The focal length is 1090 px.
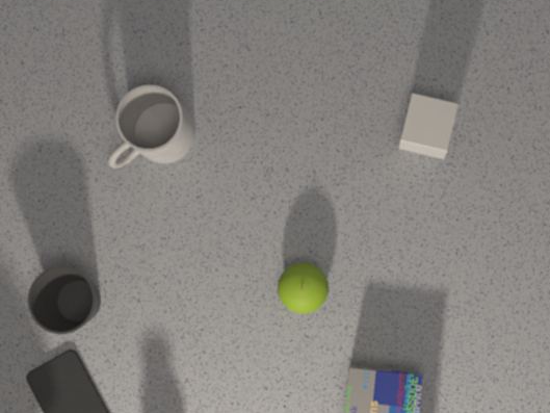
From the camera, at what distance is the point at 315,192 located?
1400 mm

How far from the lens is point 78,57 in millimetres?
1445

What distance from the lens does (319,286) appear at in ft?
4.38

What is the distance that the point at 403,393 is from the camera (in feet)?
4.28

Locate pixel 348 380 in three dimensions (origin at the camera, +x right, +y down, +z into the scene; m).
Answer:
(0.089, 0.210, 1.311)

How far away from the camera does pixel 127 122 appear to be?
137.8cm

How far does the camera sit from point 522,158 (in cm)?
138.2

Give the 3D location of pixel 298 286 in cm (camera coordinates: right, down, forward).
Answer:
(2.9, 9.8, 133.0)

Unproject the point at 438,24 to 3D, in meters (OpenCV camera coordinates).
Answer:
(0.211, -0.235, 1.409)

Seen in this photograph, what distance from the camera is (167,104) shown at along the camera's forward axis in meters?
1.42

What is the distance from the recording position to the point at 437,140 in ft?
4.36

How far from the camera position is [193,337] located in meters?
1.39
